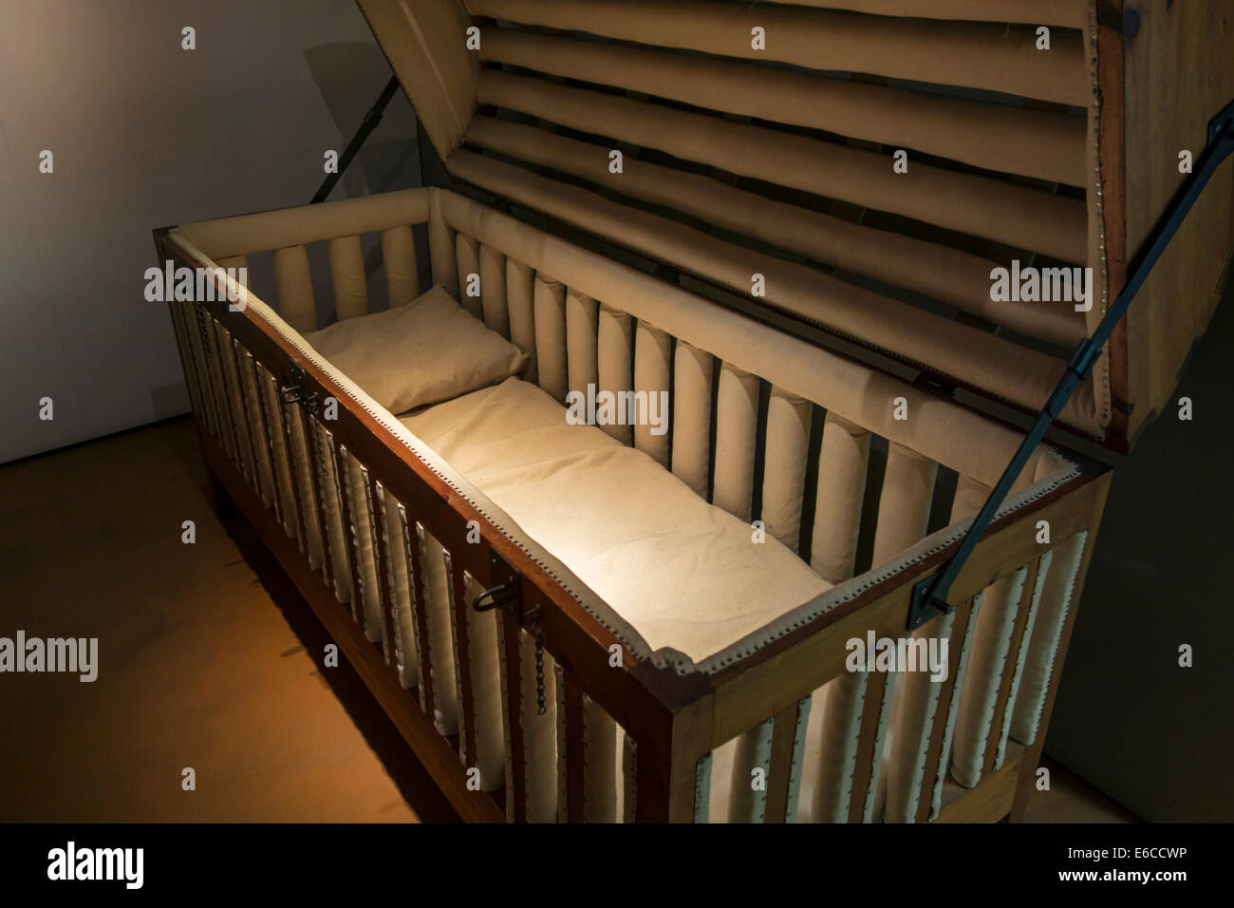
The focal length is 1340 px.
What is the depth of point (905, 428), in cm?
260.3
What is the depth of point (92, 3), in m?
3.887
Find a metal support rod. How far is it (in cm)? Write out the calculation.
Pixel: (358, 139)
Edge pixels: (315, 204), (398, 77)
Size in pixels = sqrt((398 - 315)**2 + (204 - 77)**2) = 152 px
True size ~ 43.0 cm
Distance = focal length * true size / size in pixels = 1340 * 43.0 / 152 = 379.1 cm
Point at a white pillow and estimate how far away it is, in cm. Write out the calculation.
Pixel: (418, 351)
Edge pixels: (304, 336), (526, 356)
Size in pixels = sqrt((526 - 304)**2 + (356 - 336)**2) = 223 px
True size ~ 60.9 cm
Distance = focal length * true size / size in pixels = 1340 * 60.9 / 223 = 365.9 cm
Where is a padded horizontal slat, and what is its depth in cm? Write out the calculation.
Pixel: (798, 293)
Edge pixels: (453, 160), (1094, 406)
Size in pixels = sqrt((1094 - 453)**2 + (406 - 160)**2) = 687 px
True size ~ 140.3 cm
Distance = focal length * true size / size in pixels = 1340 * 140.3 / 687 = 273.7 cm
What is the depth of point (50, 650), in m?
3.377
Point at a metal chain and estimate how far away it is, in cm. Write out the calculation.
Pixel: (538, 660)
Edge pixels: (535, 607), (542, 714)
Size in pixels = sqrt((542 - 535)**2 + (714 - 607)**2) = 107 px
True size ~ 17.9 cm
Distance = focal length * true size / size in pixels = 1340 * 17.9 / 107 = 224.2 cm
